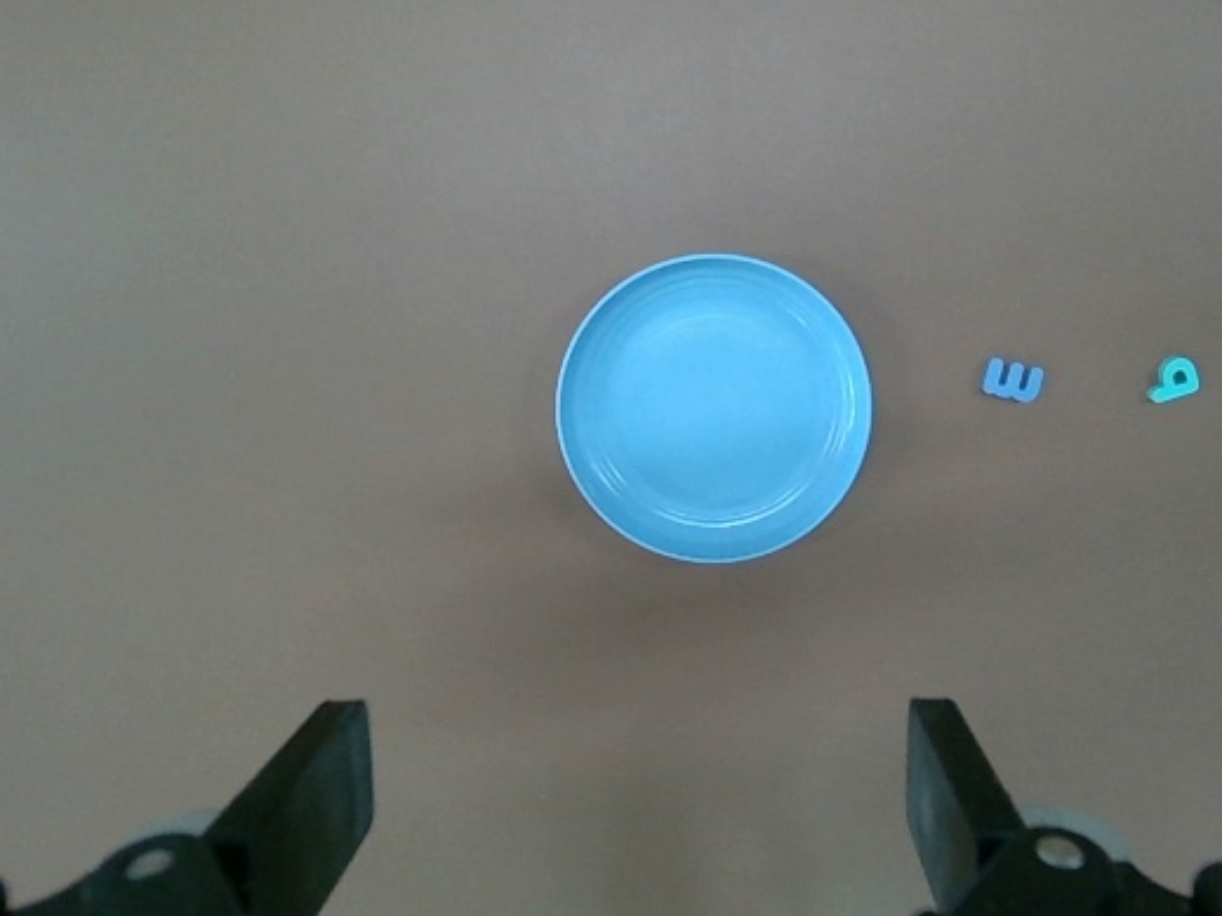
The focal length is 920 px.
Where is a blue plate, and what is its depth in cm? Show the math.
Location: (714, 408)
Endpoints: (556, 409), (872, 409)
Size in the image = 872 - 556 = 316 px
Physical size ≈ 19.7 cm
Depth = focal length * physical size / size in the image = 920 * 19.7 / 316 = 57.4 cm
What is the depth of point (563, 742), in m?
0.627
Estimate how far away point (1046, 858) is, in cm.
10.3
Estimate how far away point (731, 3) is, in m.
0.556
